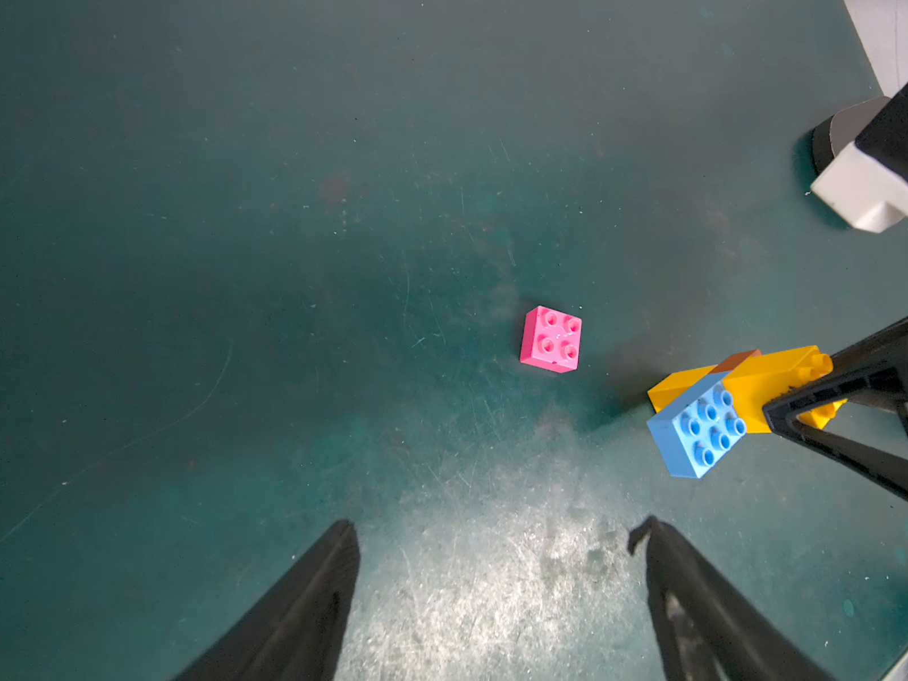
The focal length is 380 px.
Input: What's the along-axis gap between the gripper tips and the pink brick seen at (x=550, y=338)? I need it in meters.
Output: 0.142 meters in the pointing direction.
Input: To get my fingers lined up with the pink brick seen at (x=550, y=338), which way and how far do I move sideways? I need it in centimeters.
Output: 3.0 centimeters to the right, more or less.
